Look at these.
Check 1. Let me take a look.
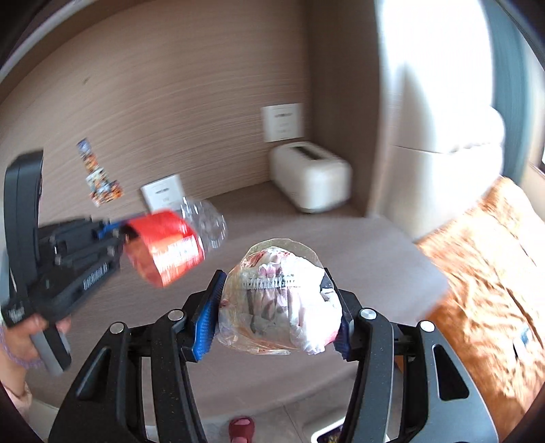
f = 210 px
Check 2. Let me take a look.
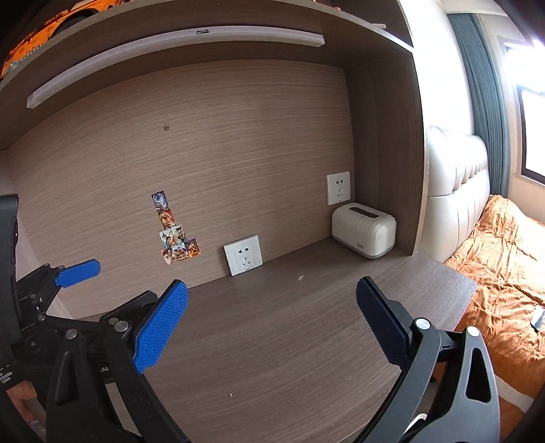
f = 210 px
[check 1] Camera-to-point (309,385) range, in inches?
6.9 in
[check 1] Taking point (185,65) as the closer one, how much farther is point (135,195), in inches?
4.4 in
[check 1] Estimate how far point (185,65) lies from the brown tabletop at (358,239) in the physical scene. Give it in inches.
18.1 in
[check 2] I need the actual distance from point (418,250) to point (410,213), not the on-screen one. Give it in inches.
4.5 in
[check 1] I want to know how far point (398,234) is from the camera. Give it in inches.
13.2 in
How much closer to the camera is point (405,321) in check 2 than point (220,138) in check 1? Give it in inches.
13.6 in
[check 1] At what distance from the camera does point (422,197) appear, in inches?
19.0 in
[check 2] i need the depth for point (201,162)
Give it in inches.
15.6 in
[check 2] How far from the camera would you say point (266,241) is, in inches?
20.5 in
